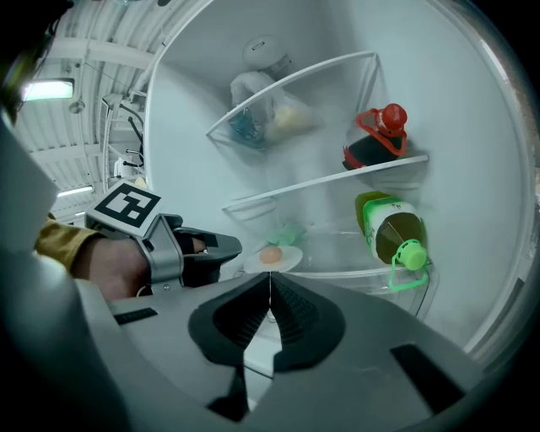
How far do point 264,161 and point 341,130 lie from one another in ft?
1.065

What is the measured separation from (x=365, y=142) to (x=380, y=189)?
32.7 centimetres

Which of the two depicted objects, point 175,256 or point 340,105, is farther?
point 340,105

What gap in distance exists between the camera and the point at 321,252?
45.5cm

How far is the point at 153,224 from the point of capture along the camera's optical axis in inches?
3.58

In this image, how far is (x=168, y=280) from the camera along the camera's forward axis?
86mm

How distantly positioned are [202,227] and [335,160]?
466mm

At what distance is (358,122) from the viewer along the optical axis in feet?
0.341

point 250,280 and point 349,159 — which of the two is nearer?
point 250,280

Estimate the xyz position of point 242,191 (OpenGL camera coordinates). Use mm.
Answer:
(-86, 70, -386)

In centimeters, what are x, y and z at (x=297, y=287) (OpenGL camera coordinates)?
(1.8, -5.0, -7.9)

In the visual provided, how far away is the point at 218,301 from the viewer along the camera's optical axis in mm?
60

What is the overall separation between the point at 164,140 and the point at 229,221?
23.7 centimetres

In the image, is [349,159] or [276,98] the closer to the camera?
[349,159]

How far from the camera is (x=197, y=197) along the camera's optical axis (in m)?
0.252

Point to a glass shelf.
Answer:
(355, 272)

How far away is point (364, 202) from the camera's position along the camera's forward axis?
267 millimetres

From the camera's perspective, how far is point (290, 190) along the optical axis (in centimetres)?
21.4
